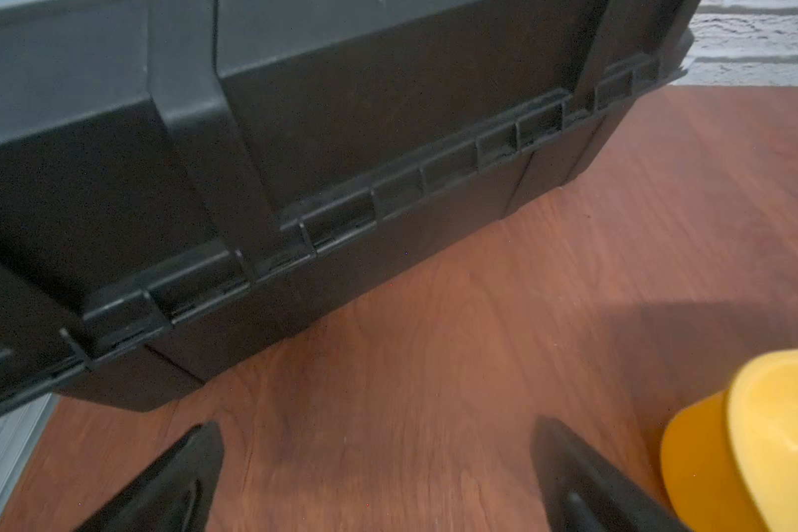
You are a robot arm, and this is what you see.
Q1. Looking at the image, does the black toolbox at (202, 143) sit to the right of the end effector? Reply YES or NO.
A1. NO.

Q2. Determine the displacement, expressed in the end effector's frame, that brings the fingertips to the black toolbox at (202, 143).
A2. Left: 2.0 inches, up: 2.7 inches, forward: 1.3 inches.

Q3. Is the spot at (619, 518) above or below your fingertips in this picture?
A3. Below.

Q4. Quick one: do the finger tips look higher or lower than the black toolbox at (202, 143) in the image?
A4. Lower.

